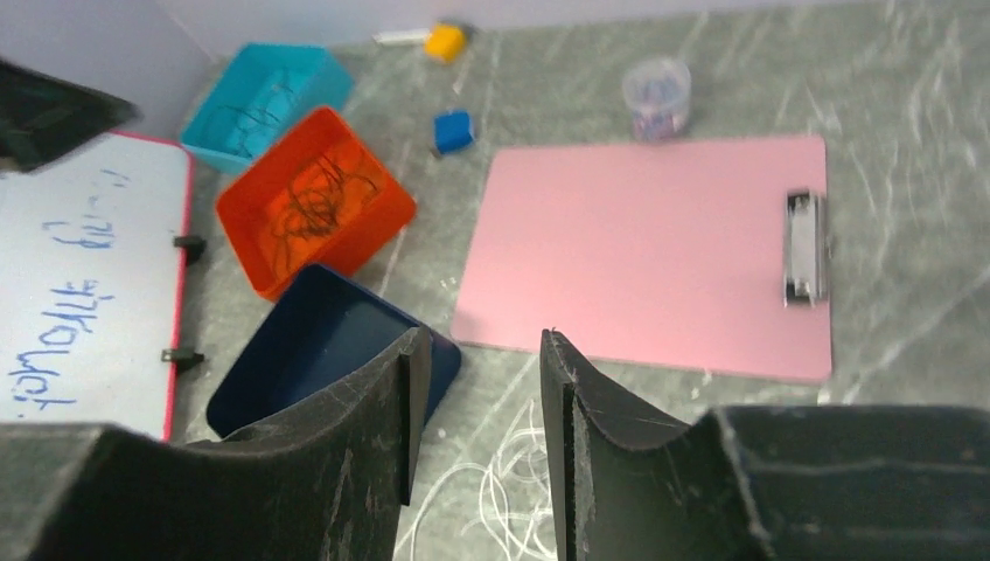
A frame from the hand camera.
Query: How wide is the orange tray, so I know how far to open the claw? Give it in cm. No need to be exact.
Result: 20 cm.
